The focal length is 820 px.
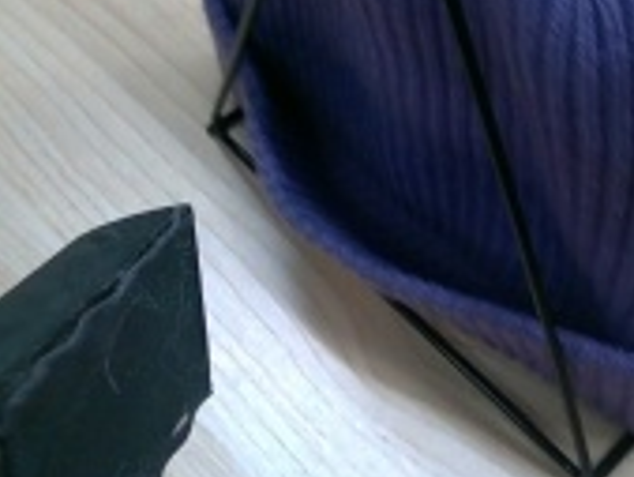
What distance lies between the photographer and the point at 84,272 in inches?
3.21

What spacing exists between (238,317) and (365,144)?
0.070 m

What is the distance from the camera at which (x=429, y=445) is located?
0.249m

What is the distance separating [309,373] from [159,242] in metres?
0.185

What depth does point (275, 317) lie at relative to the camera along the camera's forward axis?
27.9 cm

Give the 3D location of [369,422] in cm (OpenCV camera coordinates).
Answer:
(1.7, 5.6, 25.5)

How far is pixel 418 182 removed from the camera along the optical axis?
252 millimetres

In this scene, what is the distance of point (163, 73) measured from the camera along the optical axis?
1.138 feet

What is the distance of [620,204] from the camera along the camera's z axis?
0.173m

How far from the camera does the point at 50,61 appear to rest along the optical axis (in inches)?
13.95

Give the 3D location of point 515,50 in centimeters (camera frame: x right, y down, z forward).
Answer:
(4.1, -3.9, 16.4)

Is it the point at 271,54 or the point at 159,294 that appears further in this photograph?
the point at 271,54

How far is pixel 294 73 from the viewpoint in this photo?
26.7 cm

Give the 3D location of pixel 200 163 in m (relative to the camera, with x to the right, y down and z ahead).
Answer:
(-0.041, -0.029, 0.319)

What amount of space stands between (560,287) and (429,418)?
0.220ft

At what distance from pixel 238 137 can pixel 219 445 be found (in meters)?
0.120

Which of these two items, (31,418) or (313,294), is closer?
(31,418)

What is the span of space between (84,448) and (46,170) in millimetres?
262

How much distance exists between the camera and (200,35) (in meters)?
0.358

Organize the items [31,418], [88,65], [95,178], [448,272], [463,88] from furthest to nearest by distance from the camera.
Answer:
[88,65], [95,178], [448,272], [463,88], [31,418]

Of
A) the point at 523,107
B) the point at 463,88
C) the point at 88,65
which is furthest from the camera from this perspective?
the point at 88,65

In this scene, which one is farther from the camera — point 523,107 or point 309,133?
point 309,133

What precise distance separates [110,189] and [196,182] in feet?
0.098
